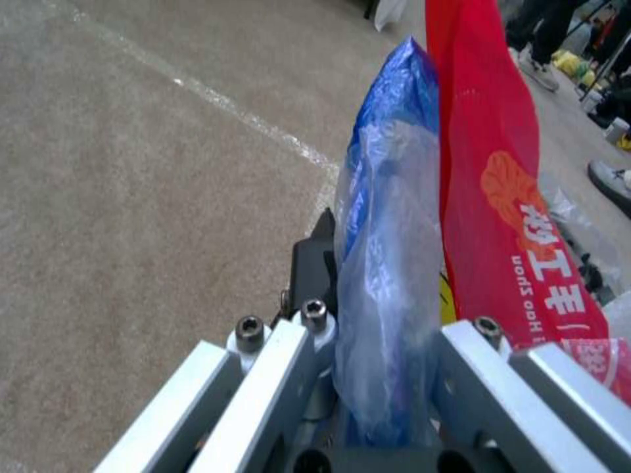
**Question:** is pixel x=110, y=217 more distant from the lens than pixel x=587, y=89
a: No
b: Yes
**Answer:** a: No

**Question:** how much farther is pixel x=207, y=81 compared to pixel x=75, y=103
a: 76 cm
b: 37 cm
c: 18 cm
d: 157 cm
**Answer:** c: 18 cm

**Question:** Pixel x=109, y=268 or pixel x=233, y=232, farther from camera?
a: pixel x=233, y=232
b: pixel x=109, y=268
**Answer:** a: pixel x=233, y=232

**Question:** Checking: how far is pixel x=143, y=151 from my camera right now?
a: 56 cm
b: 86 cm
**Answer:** a: 56 cm

